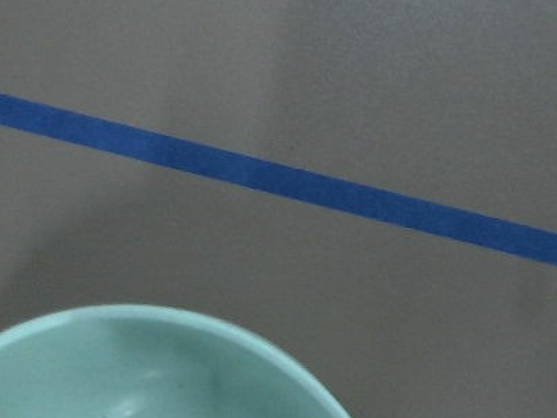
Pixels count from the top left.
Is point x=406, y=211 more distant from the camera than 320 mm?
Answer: No.
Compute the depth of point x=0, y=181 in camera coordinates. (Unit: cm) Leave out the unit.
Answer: 21.4
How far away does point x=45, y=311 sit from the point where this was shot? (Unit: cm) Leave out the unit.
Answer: 21.4
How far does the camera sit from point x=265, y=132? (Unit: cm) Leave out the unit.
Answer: 20.6
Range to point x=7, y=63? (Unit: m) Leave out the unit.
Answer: 0.213
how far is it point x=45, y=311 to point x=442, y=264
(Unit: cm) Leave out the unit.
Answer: 12.9
